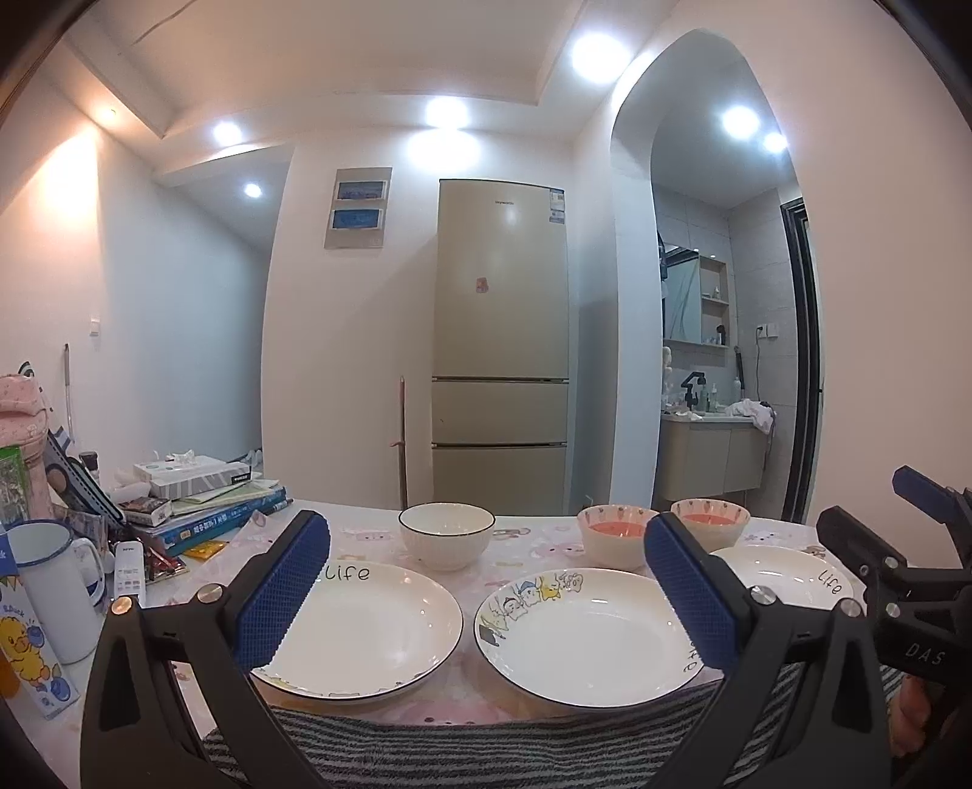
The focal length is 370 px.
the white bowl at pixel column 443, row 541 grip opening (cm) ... 10.2
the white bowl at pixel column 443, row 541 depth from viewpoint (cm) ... 39.0
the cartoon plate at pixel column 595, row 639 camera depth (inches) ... 10.7
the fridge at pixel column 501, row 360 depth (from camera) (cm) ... 137.4
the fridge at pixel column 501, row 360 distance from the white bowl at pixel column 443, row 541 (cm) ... 104.0
